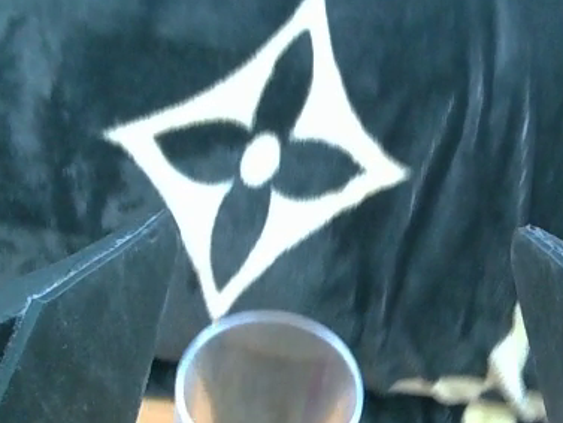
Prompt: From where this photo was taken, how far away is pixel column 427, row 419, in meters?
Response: 0.383 m

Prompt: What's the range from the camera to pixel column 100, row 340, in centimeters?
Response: 11.3 cm

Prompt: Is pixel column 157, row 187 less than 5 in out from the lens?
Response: No

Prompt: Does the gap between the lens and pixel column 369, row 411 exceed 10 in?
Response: Yes

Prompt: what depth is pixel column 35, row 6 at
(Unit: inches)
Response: 11.7 in

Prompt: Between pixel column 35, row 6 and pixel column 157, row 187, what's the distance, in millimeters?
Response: 109 mm

